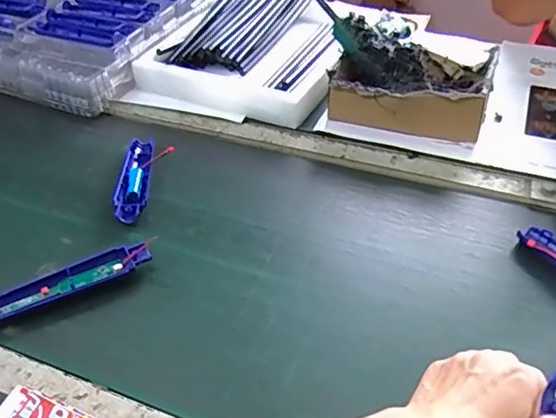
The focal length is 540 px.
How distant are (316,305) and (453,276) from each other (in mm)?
155

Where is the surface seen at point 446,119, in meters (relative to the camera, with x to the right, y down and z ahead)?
(0.222, -0.118, 0.736)

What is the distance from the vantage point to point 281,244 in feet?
1.979

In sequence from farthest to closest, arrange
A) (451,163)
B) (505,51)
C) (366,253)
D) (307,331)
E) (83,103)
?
1. (505,51)
2. (83,103)
3. (451,163)
4. (366,253)
5. (307,331)

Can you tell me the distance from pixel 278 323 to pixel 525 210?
1.149 ft

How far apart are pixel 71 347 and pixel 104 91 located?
0.437 meters

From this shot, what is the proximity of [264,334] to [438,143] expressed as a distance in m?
0.386

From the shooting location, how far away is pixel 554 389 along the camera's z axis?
0.470m

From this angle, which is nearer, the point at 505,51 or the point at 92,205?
the point at 92,205

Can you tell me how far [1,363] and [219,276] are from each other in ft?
0.744

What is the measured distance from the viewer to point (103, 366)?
50.2cm

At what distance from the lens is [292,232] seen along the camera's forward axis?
0.616 meters

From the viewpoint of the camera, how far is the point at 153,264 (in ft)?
1.888

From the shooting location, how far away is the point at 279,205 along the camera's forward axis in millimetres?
652

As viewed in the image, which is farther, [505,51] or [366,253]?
[505,51]

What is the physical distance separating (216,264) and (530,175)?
0.410 metres

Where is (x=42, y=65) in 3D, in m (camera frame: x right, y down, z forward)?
(-0.392, -0.238, 0.881)

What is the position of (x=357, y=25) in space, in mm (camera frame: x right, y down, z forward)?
(114, -265, 800)

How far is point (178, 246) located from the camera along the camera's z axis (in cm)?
59.9

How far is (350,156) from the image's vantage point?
741mm

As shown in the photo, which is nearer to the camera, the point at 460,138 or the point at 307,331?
the point at 307,331

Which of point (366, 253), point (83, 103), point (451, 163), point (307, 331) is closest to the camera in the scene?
point (307, 331)

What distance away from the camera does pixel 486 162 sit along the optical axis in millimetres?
729
